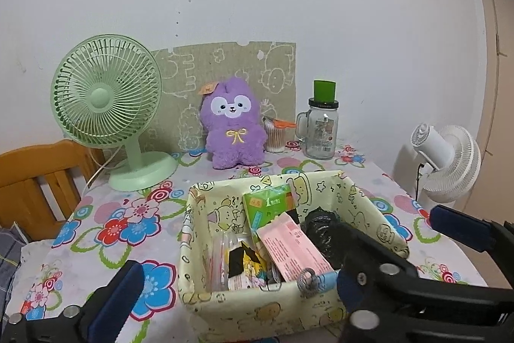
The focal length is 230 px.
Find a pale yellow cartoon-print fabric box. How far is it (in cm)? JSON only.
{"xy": [273, 309], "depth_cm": 15.3}
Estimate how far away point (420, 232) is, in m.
0.301
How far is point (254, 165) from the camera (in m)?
0.521
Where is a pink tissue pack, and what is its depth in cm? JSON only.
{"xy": [292, 251], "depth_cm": 20.5}
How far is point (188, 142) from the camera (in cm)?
61.9
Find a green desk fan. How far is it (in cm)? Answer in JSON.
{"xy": [105, 91], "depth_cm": 30.9}
